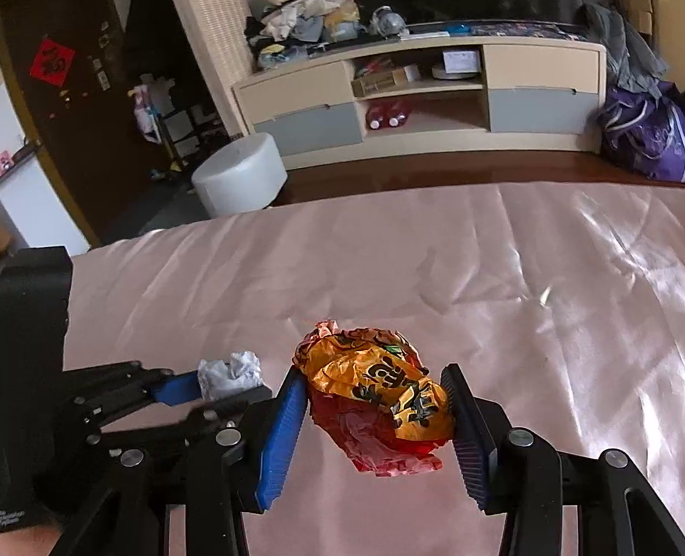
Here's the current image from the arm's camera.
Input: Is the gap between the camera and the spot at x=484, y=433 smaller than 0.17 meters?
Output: Yes.
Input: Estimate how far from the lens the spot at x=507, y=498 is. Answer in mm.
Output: Approximately 57 millimeters.
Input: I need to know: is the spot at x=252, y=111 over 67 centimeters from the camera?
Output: Yes.
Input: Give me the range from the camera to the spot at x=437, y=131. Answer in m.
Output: Looks like 1.186 meters.
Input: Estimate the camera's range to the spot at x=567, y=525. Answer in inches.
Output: Maybe 3.8 inches.
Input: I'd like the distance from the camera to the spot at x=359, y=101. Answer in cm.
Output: It's about 120.5 centimeters away.
